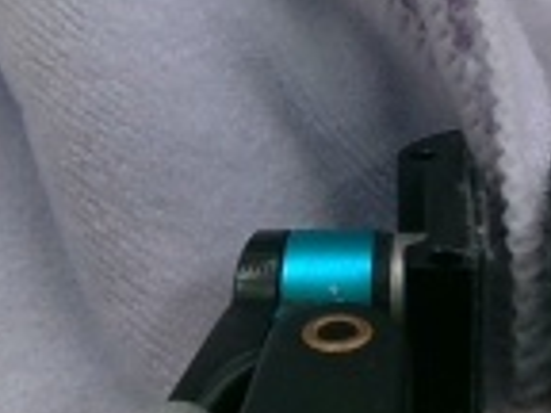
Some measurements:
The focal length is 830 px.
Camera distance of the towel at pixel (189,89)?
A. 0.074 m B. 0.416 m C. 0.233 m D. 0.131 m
D.
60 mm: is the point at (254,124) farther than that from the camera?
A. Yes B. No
A.
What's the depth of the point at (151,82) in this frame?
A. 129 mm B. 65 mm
A.
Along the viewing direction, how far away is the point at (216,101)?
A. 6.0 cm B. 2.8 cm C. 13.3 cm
C.
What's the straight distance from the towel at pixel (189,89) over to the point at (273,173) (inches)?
0.7 in.
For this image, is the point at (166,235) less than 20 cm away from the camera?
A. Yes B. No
A.
